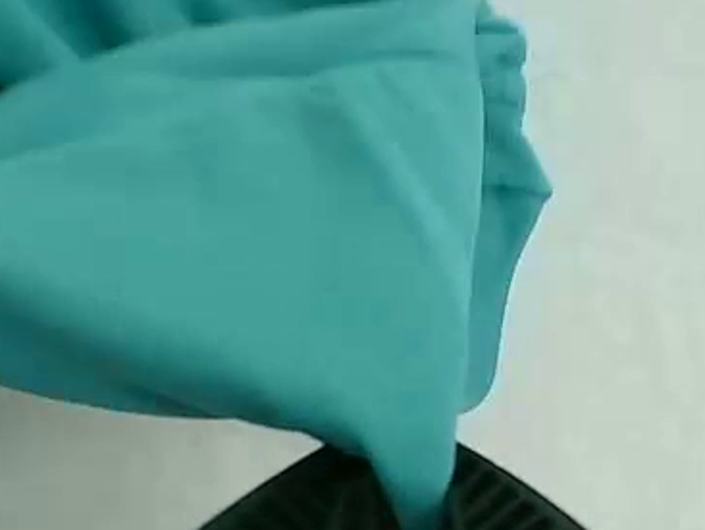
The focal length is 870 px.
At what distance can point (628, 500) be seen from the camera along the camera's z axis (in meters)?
0.22

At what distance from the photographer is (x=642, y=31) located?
0.21 meters

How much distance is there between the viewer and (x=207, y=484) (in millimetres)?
232

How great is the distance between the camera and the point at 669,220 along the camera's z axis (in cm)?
21.2

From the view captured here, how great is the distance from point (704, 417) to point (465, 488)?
0.407 feet

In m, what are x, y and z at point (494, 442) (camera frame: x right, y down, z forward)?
(0.037, 0.046, 0.222)

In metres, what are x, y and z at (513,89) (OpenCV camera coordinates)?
(0.038, -0.042, 0.208)

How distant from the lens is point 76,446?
235 millimetres

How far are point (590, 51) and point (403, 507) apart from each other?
133 mm

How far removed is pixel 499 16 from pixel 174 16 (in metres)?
0.07

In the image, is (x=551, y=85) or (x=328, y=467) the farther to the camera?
(x=551, y=85)

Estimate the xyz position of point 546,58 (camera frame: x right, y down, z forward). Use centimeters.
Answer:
(4.7, -5.0, 21.1)

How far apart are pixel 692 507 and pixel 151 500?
0.470ft

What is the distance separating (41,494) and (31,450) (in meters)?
0.01

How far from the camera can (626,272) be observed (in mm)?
214

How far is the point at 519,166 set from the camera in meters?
0.21

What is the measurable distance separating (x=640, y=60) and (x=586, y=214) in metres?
0.04

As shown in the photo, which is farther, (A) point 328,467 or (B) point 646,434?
(B) point 646,434

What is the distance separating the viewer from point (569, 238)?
0.705 ft

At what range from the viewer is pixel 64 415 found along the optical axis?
23.4 cm
